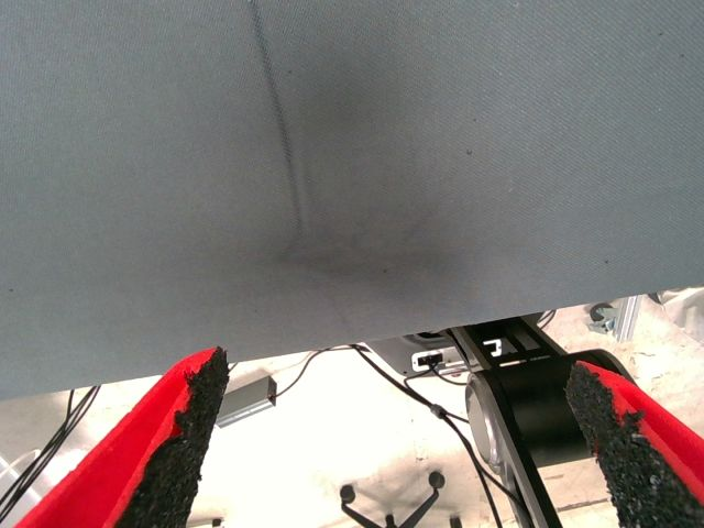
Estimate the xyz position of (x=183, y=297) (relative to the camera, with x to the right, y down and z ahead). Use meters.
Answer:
(-0.079, 0.013, 0.191)

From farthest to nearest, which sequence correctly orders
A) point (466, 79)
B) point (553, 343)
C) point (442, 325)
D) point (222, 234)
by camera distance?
point (553, 343) > point (442, 325) > point (222, 234) > point (466, 79)

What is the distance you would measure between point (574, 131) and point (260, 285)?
147 millimetres

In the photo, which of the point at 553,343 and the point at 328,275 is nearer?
the point at 328,275

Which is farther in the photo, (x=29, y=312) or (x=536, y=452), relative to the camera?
(x=536, y=452)

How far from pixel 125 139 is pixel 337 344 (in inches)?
5.05

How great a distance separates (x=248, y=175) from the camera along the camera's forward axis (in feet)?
0.543

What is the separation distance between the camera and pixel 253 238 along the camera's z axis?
18.0 centimetres

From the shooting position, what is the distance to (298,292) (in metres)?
0.197

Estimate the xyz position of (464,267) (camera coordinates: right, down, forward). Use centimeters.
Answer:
(4.9, 0.0, 20.0)

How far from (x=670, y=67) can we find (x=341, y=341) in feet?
0.588

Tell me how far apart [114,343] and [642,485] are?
20.8 centimetres

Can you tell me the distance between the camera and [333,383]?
1408 millimetres

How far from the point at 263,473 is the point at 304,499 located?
0.815ft

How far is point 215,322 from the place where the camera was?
20.0 centimetres

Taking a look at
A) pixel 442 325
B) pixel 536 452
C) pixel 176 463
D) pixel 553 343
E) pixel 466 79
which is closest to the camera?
pixel 176 463

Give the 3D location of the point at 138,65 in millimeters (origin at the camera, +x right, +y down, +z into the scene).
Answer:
(-74, -68, 142)

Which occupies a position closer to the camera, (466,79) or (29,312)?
(466,79)

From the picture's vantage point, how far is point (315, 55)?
14.6cm

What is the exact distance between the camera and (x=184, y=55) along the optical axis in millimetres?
142

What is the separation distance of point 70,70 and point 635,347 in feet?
5.518

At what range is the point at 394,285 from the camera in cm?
20.1

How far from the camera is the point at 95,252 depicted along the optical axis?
175 millimetres
